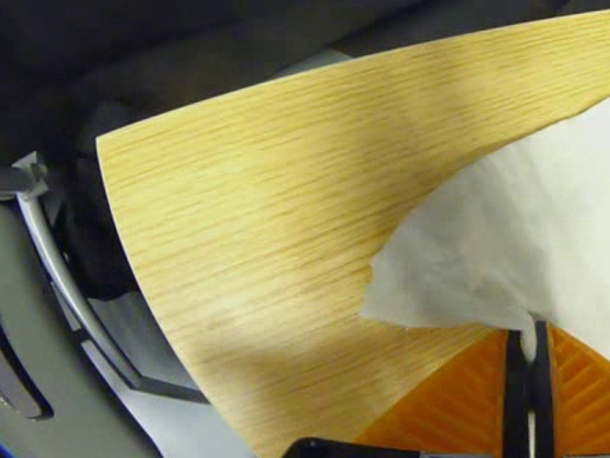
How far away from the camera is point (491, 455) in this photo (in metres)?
0.076

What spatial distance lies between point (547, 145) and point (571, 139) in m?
0.015

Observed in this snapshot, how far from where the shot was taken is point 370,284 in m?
0.157

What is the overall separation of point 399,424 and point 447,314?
0.064 metres

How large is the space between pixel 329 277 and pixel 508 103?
0.112 metres

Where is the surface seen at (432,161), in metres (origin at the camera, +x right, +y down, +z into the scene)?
(0.049, -0.030, 0.163)

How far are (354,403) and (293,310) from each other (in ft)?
0.140

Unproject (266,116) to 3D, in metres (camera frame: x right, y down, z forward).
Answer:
(-0.016, -0.045, 0.163)

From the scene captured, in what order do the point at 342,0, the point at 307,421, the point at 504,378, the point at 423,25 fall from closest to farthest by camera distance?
the point at 504,378 < the point at 307,421 < the point at 342,0 < the point at 423,25

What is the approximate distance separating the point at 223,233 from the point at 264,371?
5.5cm

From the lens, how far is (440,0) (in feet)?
1.981

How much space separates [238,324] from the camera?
0.155m

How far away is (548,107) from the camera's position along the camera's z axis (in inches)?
6.60

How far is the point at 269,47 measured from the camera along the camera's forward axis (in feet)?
2.194

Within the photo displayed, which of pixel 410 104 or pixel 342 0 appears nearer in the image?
pixel 410 104

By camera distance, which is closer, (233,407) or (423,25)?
(233,407)

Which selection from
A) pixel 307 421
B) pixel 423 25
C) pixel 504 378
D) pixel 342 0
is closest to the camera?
pixel 504 378

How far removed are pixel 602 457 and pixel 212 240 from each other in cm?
13.5

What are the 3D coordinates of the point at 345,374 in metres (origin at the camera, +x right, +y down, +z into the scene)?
(0.009, 0.058, 0.153)

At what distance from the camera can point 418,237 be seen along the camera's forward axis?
6.21 inches

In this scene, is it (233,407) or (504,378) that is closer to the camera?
(504,378)

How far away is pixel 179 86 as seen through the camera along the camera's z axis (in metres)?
0.709

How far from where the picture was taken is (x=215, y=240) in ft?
0.519
